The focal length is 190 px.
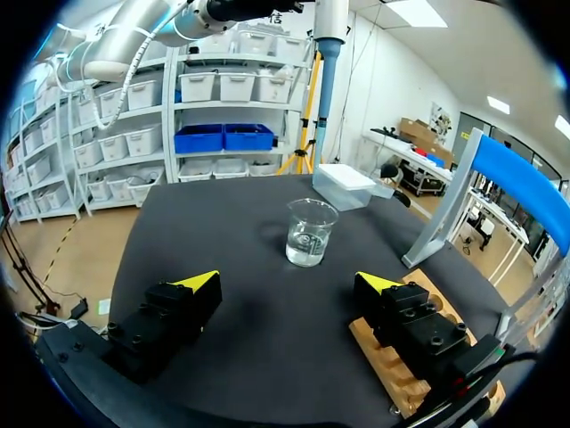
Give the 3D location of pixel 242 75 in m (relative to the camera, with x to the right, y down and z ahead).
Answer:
(-0.345, -0.993, 1.120)

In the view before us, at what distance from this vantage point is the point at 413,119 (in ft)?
8.853

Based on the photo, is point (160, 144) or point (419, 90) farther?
point (419, 90)

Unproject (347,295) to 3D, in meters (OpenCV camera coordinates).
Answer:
(0.080, 0.119, 0.229)

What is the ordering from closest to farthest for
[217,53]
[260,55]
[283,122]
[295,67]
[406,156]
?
[217,53] → [260,55] → [295,67] → [406,156] → [283,122]

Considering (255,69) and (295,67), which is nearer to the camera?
(295,67)

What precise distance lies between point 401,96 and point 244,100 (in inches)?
107.17

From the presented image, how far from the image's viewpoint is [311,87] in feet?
4.381

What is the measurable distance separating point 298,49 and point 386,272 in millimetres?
1736

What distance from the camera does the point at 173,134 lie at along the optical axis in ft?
4.104

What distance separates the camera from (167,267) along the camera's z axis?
21.9 centimetres

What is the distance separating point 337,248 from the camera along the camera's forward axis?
1.020ft

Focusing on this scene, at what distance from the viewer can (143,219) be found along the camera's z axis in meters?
0.291

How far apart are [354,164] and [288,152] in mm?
1421

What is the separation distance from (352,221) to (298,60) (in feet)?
5.178

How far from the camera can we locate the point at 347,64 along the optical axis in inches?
72.54

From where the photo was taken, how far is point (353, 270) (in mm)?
269

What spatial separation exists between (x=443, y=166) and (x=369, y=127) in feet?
4.362

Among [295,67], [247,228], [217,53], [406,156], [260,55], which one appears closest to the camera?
[247,228]

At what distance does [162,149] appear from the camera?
1381mm

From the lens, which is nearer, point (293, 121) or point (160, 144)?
point (160, 144)

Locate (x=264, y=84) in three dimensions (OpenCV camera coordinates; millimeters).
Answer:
(-191, -989, 1258)

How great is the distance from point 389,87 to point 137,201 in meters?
3.602
